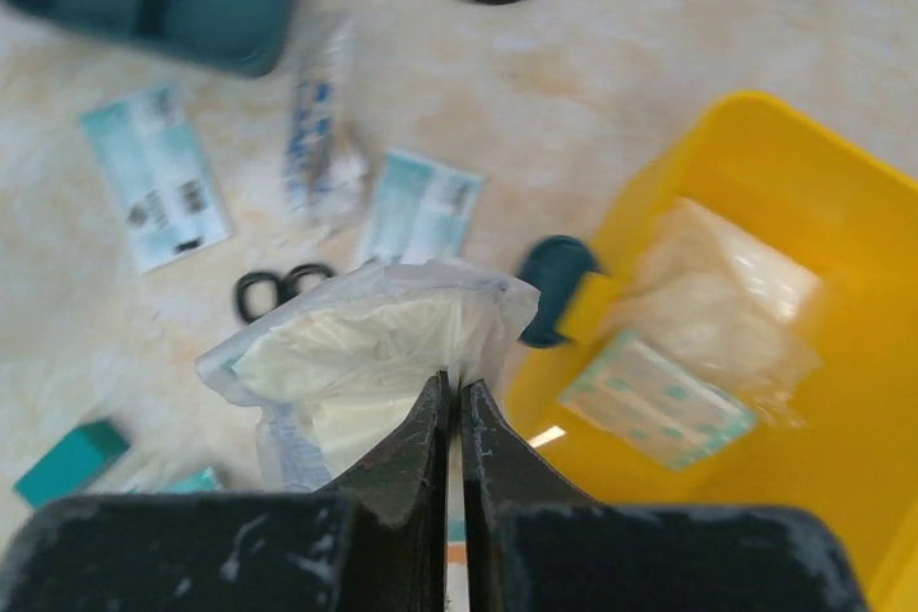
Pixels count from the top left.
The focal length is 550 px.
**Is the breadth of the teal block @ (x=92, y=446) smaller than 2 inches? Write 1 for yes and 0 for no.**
1

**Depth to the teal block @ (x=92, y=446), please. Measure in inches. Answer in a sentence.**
The teal block @ (x=92, y=446) appears at a camera distance of 12.1 inches.

